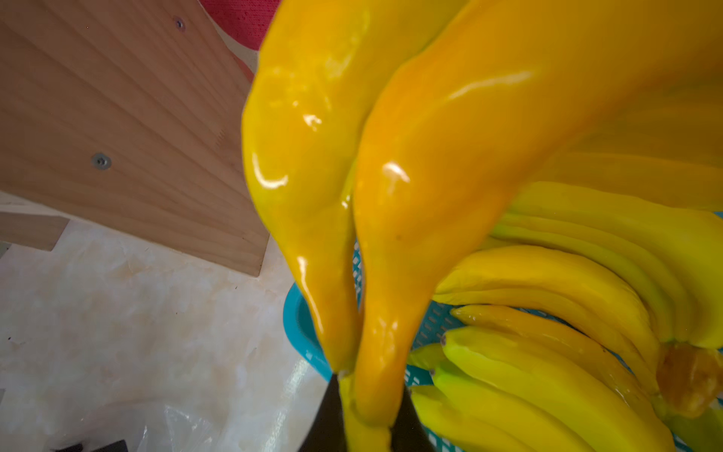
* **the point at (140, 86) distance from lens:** 18 cm
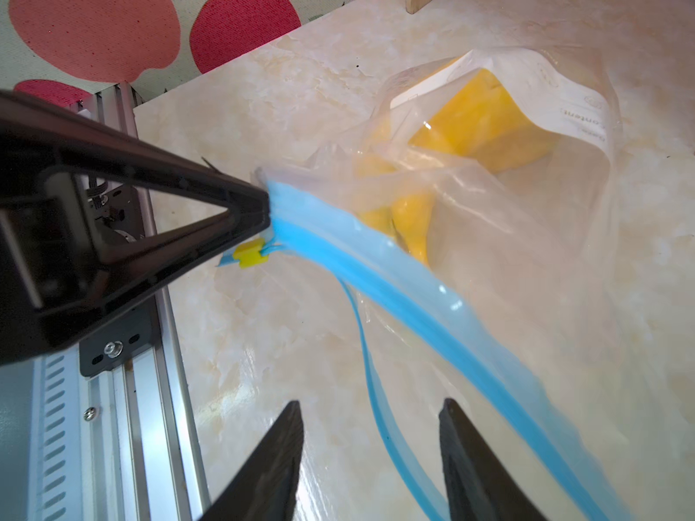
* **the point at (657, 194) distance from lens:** 25 cm
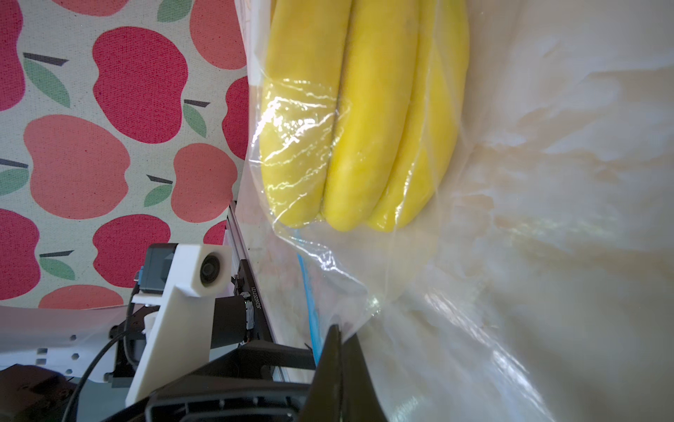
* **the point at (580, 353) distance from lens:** 8 cm
